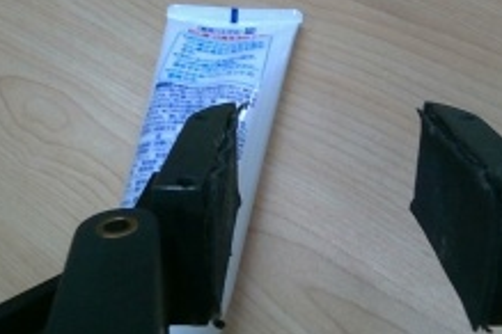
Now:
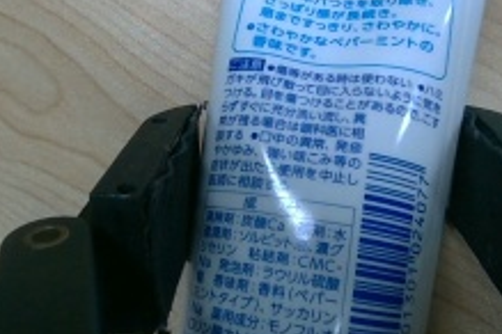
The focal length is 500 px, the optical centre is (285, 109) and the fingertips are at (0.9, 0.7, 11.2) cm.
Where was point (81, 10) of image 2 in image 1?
[85, 79]
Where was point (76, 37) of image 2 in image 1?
[80, 92]
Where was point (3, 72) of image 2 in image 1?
[38, 111]
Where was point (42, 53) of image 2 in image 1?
[60, 101]
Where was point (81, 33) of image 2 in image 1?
[83, 90]
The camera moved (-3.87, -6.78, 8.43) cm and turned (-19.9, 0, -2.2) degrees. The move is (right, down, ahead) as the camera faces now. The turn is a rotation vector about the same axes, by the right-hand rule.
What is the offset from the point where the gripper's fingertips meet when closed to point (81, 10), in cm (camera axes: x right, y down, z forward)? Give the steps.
In image 1: (85, 79)
Lens distortion: small
Without the rotation = (85, 79) rotated by (19.9, 0, 2.2) degrees = (72, -115)
Shift in y = -115 - 10 = -125 px
Pixels from centre = -115 - 109 = -224 px
Depth = (focal length × move down - pixels from centre × move ahead) / shift = (500 × (-6.78) - (-224) × 8.43) / (-125) = (-3390 - (-1888.32)) / (-125) = -1501.68 / (-125) = 12.0 cm
Right of the camera = (x - centre x) × depth / focal length = (81 - 285) × 12.0 / 500 = -4.9 cm
Down from the camera = (y - centre y) × depth / focal length = (10 - 109) × 12.0 / 500 = -2.4 cm
From the fingertips = (right, down, depth) - fingertips = (-4.9, -2.4, 12.0) - (0.9, 0.7, 11.2) = (-5.8, -3.1, 0.8) cm
Would closing now pinch that exact spot? no
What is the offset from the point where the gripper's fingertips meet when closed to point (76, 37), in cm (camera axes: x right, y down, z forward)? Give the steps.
In image 1: (80, 92)
Lens distortion: small
Without the rotation = (80, 92) rotated by (19.9, 0, 2.2) degrees = (68, -100)
Shift in y = -100 - 37 = -137 px
Pixels from centre = -100 - 109 = -209 px
Depth = (focal length × move down - pixels from centre × move ahead) / shift = (500 × (-6.78) - (-209) × 8.43) / (-137) = (-3390 - (-1761.87)) / (-137) = -1628.13 / (-137) = 11.9 cm
Right of the camera = (x - centre x) × depth / focal length = (76 - 285) × 11.9 / 500 = -5.0 cm
Down from the camera = (y - centre y) × depth / focal length = (37 - 109) × 11.9 / 500 = -1.7 cm
From the fingertips = (right, down, depth) - fingertips = (-5.0, -1.7, 11.9) - (0.9, 0.7, 11.2) = (-5.9, -2.4, 0.7) cm
Would closing now pinch that exact spot? no
